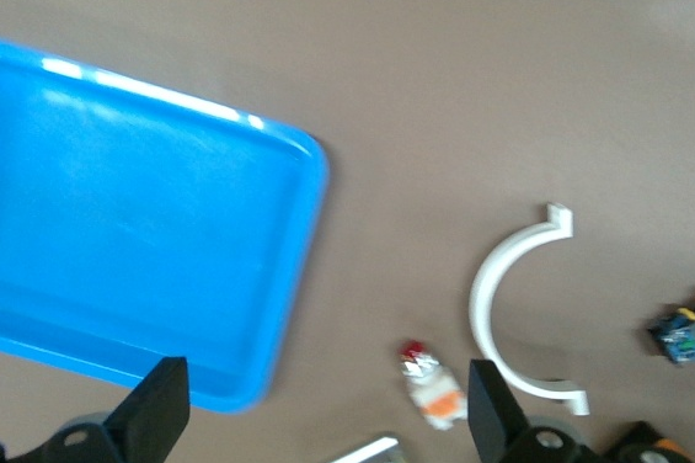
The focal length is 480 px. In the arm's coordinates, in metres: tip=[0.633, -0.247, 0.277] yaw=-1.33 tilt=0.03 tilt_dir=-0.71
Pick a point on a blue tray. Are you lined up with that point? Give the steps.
Blue tray: pixel (139, 214)
Spot straight below the gripper: (339, 251)
Error right in the picture ~ -0.184 m
Error up in the picture ~ 0.037 m
Picture right, in the arm's axes = (cos(yaw), sin(yaw)) = (cos(-1.33), sin(-1.33)) = (0.238, -0.971)
Picture up, in the arm's axes = (-sin(yaw), cos(yaw)) = (0.971, 0.238)
Move = error right * picture right + error up * picture up = -0.184 * (0.238, -0.971) + 0.037 * (0.971, 0.238) = (-0.008, 0.187) m
Target = tip + move = (0.633, -0.247) + (-0.008, 0.187) = (0.625, -0.060) m
Length of the move = sqrt((-0.008)**2 + 0.187**2) = 0.187 m
Lined up (within 0.02 m)? 0.187 >= 0.02, so no
